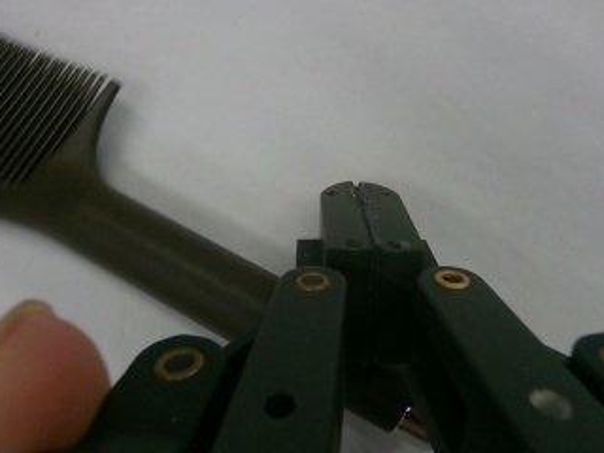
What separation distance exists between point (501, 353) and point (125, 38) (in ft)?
0.438

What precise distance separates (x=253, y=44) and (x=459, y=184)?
74mm

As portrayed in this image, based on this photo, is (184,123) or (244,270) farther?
(184,123)

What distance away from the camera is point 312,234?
10.8 centimetres

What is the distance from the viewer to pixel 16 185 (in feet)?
0.387

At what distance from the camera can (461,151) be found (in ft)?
0.372

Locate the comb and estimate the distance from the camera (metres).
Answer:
[70,202], 0.115 metres

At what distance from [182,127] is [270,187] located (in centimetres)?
3.2

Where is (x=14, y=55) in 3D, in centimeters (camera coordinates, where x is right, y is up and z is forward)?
(-8.8, 5.2, 13.0)

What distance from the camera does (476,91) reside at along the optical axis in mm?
117

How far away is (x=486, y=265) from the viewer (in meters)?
0.107

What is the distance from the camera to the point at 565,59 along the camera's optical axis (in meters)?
0.117

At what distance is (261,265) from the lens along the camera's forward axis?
111 mm

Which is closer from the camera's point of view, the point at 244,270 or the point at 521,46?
the point at 244,270

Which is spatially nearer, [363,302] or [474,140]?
[363,302]

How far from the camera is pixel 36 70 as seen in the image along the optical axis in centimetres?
12.8

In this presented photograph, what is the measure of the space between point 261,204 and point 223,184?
1.2cm

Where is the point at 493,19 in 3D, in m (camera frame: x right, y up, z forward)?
(0.059, 0.063, 0.121)
